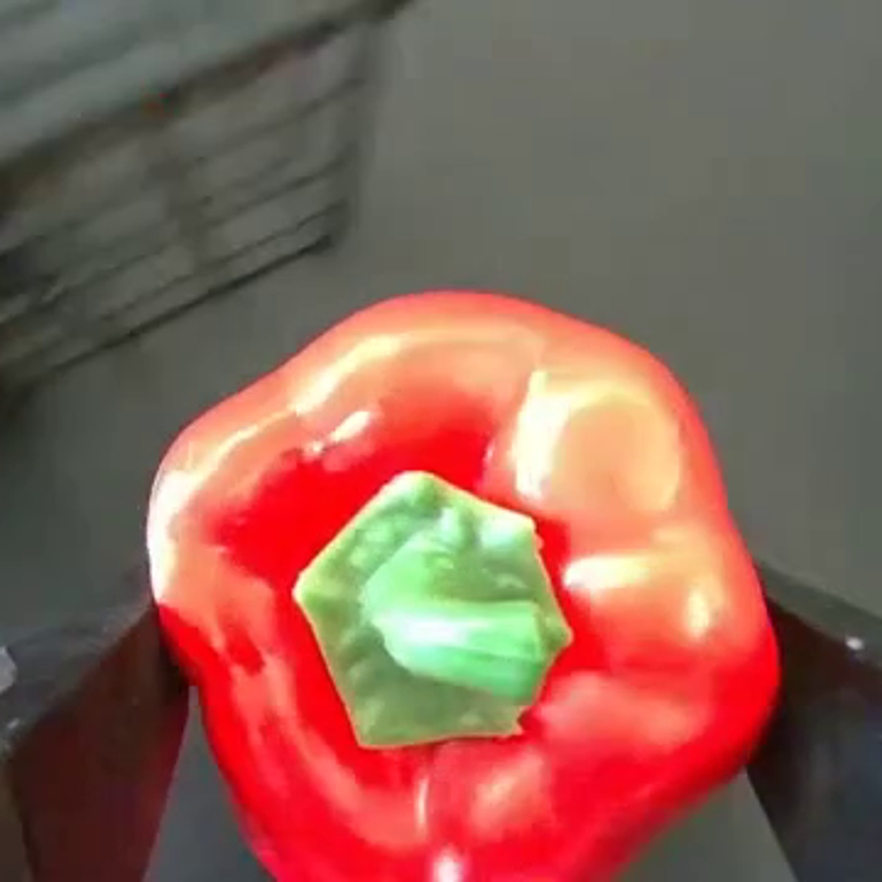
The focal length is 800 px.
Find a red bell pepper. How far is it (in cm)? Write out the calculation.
Pixel: (459, 576)
Edges: (201, 695), (725, 508)
Apparent size = sqrt((725 - 201)^2 + (695 - 508)^2) = 556 px
Actual size ≈ 5.9 cm
Distance from the camera = focal length * actual size / apparent size = 800 * 5.9 / 556 = 8.5 cm
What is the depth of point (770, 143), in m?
0.212
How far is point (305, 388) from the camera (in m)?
0.089
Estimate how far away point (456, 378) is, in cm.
8.7
